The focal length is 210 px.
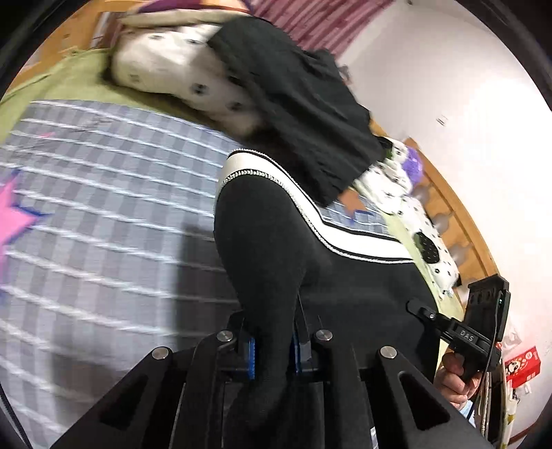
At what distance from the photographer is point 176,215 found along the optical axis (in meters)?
0.246

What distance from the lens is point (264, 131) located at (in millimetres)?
457

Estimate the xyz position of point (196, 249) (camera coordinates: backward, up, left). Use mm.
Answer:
(-237, -11, 89)

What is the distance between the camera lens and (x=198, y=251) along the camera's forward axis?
237 mm

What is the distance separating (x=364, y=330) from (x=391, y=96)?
210.9 centimetres

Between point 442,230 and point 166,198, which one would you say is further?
point 442,230

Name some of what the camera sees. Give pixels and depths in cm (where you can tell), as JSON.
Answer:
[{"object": "grey checked bedsheet", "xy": [104, 214], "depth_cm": 18.4}, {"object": "black pants", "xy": [276, 242]}, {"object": "black garment", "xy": [293, 104], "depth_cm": 34.6}]

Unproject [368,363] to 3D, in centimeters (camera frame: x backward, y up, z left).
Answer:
(-6.4, -4.6, -3.6)

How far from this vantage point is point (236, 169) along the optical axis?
0.516 ft

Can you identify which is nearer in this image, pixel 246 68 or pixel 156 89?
pixel 246 68

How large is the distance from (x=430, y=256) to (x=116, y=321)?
1181 mm

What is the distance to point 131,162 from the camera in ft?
0.787

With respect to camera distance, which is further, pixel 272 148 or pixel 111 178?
pixel 272 148

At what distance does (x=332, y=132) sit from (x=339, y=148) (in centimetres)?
4.5

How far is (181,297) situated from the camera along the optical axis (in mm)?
197

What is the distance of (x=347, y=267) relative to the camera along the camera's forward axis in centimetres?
16.0

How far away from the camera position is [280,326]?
3.26 inches

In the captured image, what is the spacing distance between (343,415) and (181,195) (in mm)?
289
